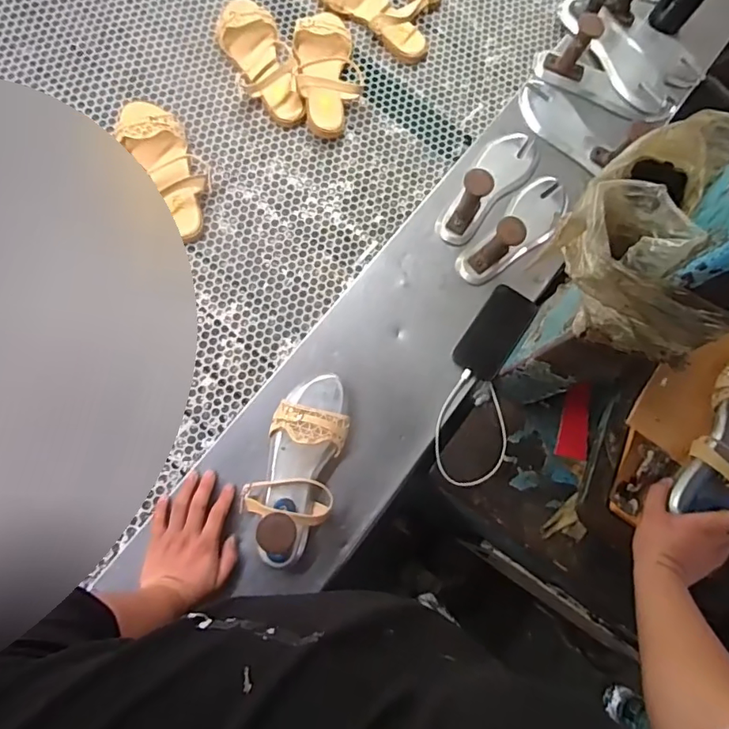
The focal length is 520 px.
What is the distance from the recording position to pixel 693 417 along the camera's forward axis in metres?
0.650

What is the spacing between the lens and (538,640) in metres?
1.378

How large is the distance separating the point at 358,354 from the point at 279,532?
280 mm

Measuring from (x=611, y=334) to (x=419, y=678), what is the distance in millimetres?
354

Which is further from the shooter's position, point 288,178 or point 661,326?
point 288,178

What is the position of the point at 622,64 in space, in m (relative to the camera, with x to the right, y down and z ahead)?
(0.460, -0.535, 0.933)

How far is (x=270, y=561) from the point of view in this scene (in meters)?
0.673

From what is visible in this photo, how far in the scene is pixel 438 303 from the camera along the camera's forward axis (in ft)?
2.659

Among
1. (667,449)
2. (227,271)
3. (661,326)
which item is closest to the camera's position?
(661,326)

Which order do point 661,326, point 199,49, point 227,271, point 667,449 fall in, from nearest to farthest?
point 661,326
point 667,449
point 227,271
point 199,49

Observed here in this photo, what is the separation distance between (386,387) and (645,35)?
0.831 m

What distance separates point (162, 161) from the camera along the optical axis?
0.822 meters

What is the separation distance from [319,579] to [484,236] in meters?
0.568

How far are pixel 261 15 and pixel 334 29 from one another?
123 mm

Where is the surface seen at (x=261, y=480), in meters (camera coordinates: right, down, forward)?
(-0.138, 0.155, 0.702)

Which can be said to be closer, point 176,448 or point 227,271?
point 176,448

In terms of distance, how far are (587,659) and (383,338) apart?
109.4 centimetres

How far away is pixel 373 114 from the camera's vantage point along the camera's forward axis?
2.942ft

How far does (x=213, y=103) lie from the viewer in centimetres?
87.6

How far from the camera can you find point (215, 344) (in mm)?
784

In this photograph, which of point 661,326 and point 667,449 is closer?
point 661,326

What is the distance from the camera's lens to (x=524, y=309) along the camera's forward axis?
786mm

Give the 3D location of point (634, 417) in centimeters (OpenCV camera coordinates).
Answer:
(34.0, 6.6, 65.9)
